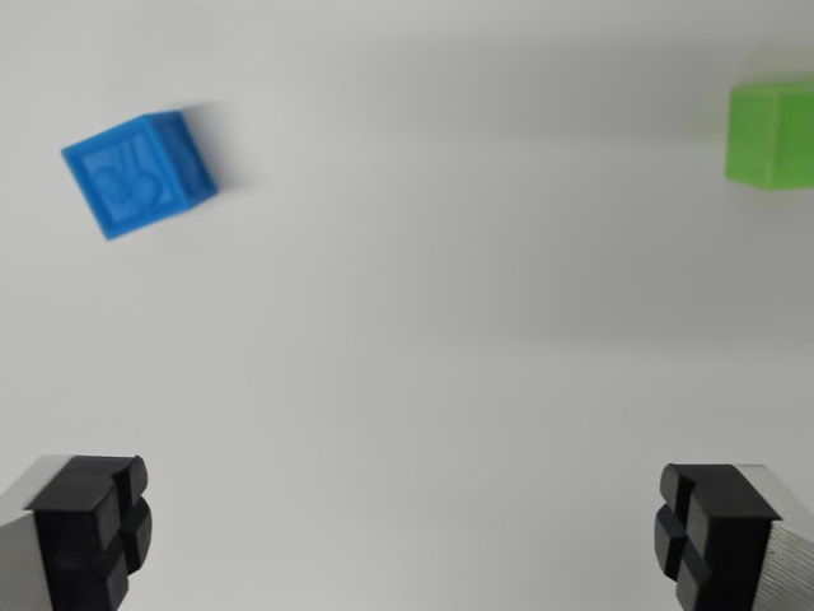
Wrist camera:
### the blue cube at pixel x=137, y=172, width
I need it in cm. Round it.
Somewhere near 7 cm.

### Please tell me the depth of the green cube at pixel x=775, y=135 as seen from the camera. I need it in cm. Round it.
About 34 cm from the camera.

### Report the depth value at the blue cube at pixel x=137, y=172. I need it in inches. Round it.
Close to 14 in.

